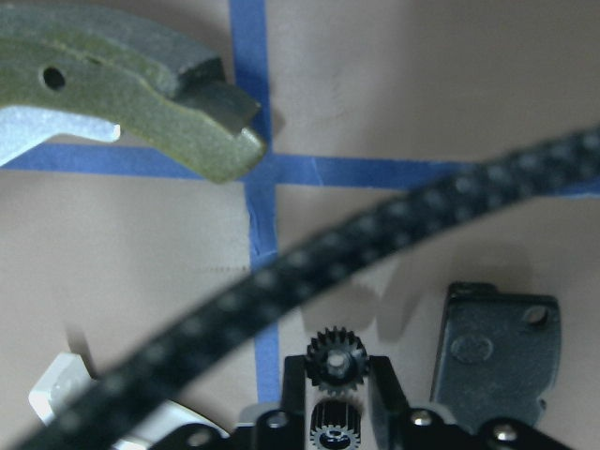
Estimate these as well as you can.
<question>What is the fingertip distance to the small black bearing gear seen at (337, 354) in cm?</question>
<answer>1.7</answer>
